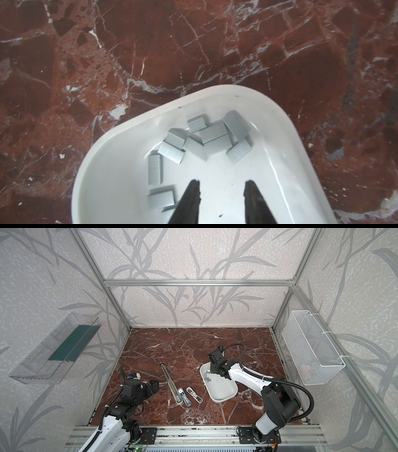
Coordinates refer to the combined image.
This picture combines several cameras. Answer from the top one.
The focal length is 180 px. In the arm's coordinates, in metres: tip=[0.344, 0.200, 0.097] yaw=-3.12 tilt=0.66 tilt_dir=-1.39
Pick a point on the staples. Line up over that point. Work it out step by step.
Staples: pixel (208, 139)
Going straight down, the gripper lands at: (227, 158)
Offset right in the image ≈ -0.020 m
Offset up in the image ≈ 0.016 m
Image right, in the arm's axes = (cos(yaw), sin(yaw)) = (cos(-3.12), sin(-3.12)) = (-1.000, -0.022)
Image up, in the arm's axes = (-sin(yaw), cos(yaw)) = (0.022, -1.000)
Move = offset right × image right + offset up × image up = -0.020 × (-1.000, -0.022) + 0.016 × (0.022, -1.000) = (0.020, -0.016) m
New position = tip + move = (0.344, 0.200) + (0.020, -0.016) = (0.364, 0.184) m
Length of the move = √(0.020² + (-0.016)²) = 0.026 m
Lined up already (within 0.02 m)? 0.026 ≥ 0.02, so no
